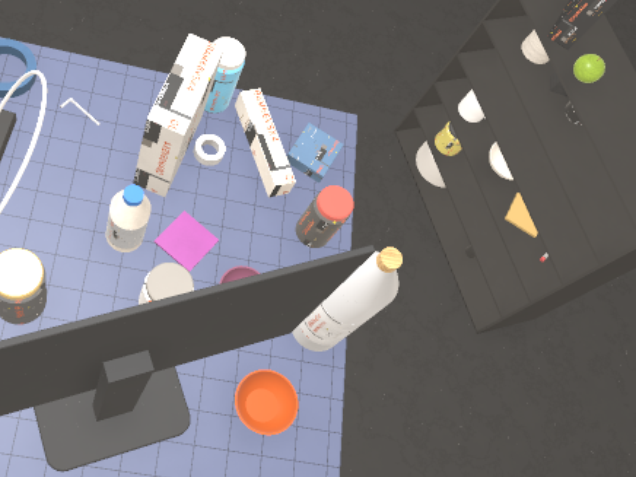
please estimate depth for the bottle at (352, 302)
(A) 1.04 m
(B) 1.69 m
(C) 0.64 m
(A) 1.04 m
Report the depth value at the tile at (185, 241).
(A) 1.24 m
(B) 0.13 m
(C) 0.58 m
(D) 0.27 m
(A) 1.24 m
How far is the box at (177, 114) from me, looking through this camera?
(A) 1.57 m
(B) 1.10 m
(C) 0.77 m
(B) 1.10 m
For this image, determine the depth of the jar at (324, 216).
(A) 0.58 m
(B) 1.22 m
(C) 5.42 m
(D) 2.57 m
(B) 1.22 m
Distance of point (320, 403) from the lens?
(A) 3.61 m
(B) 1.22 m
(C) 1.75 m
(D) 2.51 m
(B) 1.22 m
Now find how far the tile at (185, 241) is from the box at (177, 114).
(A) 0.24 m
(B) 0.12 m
(A) 0.24 m
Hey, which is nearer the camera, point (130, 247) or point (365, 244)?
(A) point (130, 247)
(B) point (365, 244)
(A) point (130, 247)
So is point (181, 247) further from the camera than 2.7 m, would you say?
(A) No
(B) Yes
(A) No
